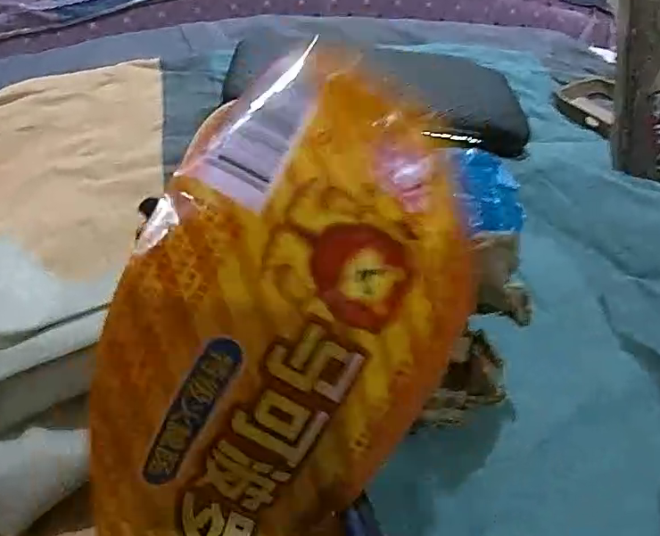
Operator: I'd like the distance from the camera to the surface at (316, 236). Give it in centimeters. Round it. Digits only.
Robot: 8
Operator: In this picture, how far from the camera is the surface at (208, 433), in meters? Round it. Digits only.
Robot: 0.08
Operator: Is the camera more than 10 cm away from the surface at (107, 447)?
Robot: no
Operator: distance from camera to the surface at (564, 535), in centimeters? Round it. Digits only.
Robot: 12
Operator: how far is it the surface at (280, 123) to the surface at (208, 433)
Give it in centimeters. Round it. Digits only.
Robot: 5
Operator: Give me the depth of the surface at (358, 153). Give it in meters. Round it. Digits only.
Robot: 0.08
